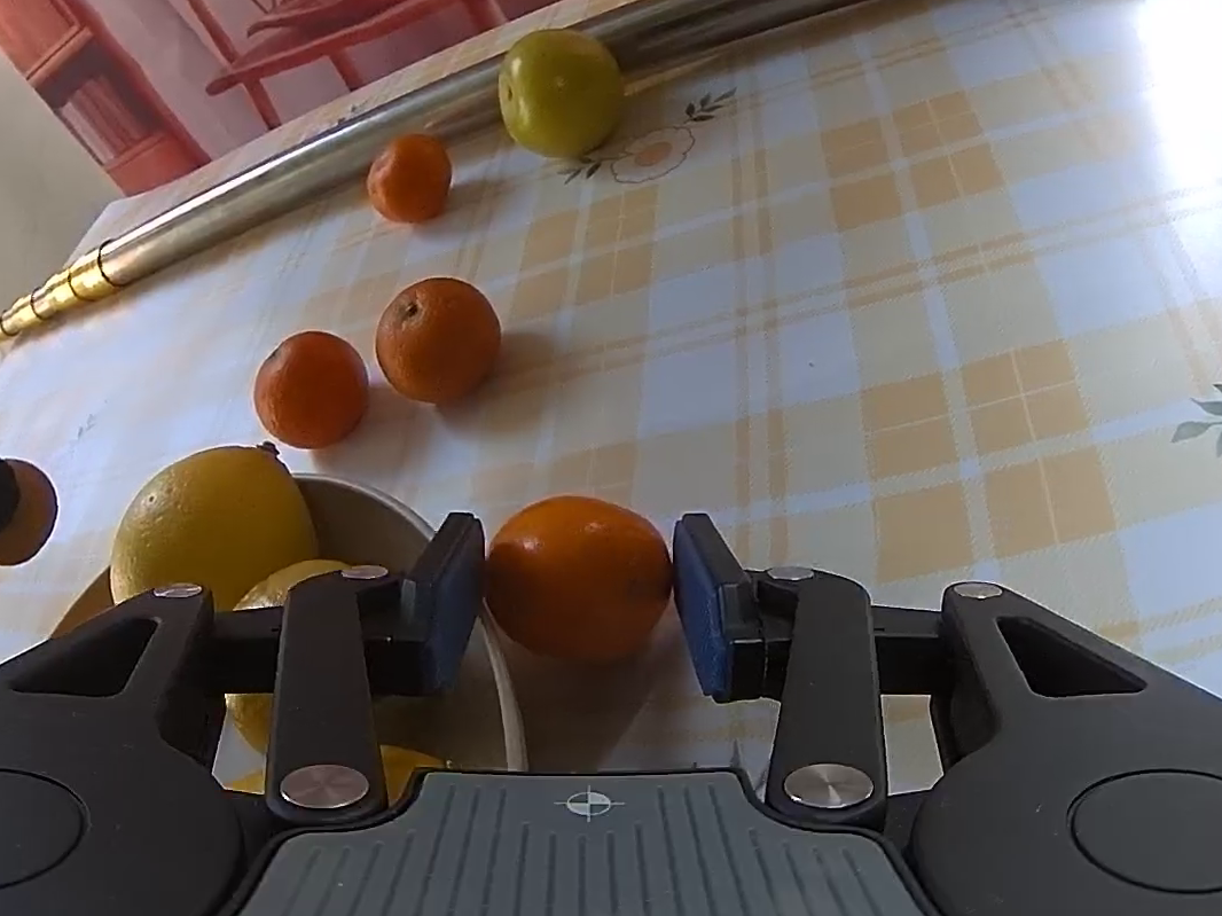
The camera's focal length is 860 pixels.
> If the green apple drifted to the left in the image, would it gain clearance from the small orange @ [315, 380]?
no
> If a plate must go to the right of both the green apple and the small orange @ [315, 380] in the image, which one must it go beside, the small orange @ [315, 380] or the green apple?
the green apple
